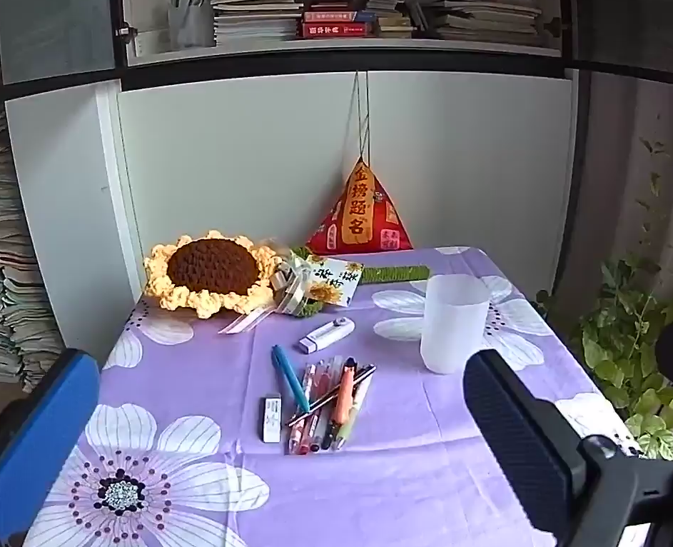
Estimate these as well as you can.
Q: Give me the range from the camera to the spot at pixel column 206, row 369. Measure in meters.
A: 0.494m.
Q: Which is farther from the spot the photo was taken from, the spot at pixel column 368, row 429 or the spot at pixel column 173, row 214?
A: The spot at pixel column 173, row 214.
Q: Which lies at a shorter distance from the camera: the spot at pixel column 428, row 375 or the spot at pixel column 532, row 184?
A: The spot at pixel column 428, row 375.
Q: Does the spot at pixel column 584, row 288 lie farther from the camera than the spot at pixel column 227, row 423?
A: Yep.
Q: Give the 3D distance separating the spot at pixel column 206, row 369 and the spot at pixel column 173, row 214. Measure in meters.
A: 0.509m.
